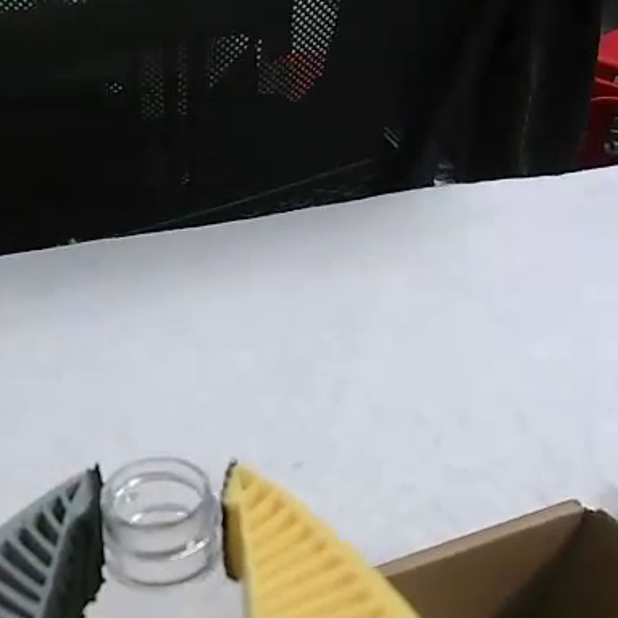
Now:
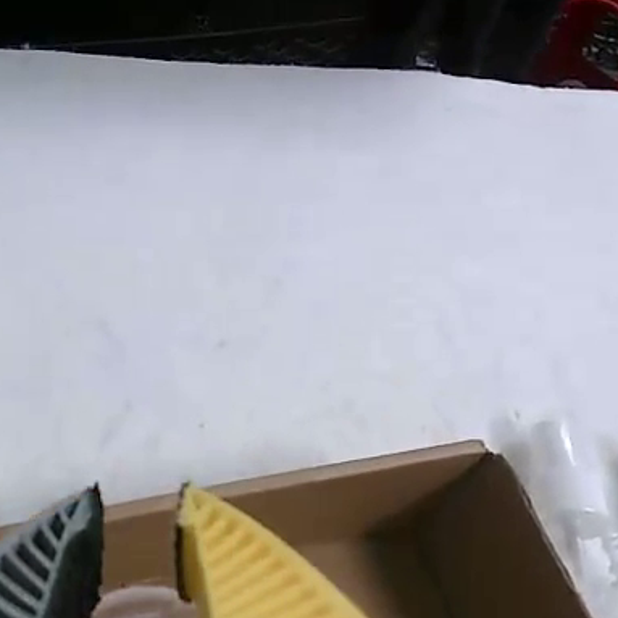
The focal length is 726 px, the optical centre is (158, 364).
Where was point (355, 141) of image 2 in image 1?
[389, 258]
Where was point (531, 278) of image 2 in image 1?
[599, 346]
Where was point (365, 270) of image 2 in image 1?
[425, 369]
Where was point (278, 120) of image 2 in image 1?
[311, 254]
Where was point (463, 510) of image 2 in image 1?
[584, 583]
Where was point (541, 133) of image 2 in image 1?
[571, 215]
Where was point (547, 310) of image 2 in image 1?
out of view
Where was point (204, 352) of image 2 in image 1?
hidden
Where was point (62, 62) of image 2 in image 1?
[108, 247]
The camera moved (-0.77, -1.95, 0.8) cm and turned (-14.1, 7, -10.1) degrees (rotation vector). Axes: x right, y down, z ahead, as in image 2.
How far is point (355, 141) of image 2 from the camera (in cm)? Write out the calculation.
In image 1: (389, 258)
Lens distortion: small
With the camera's turn undone = (389, 258) rotated by (14.1, -7, 10.1) degrees = (337, 109)
Shift in y = 109 - 141 = -32 px
Pixels from centre = 109 - 364 = -255 px
Depth = (focal length × move down - pixels from centre × move ahead) / shift = (726 × (-1.95) - (-255) × 0.8) / (-32) = (-1415.7 - (-204)) / (-32) = -1211.7 / (-32) = 37.9 cm
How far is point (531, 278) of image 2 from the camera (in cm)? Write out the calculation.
In image 1: (599, 346)
Lens distortion: small
With the camera's turn undone = (599, 346) rotated by (14.1, -7, 10.1) degrees = (506, 239)
Shift in y = 239 - 278 = -39 px
Pixels from centre = 239 - 364 = -125 px
Depth = (focal length × move down - pixels from centre × move ahead) / shift = (726 × (-1.95) - (-125) × 0.8) / (-39) = (-1415.7 - (-100)) / (-39) = -1315.7 / (-39) = 33.7 cm
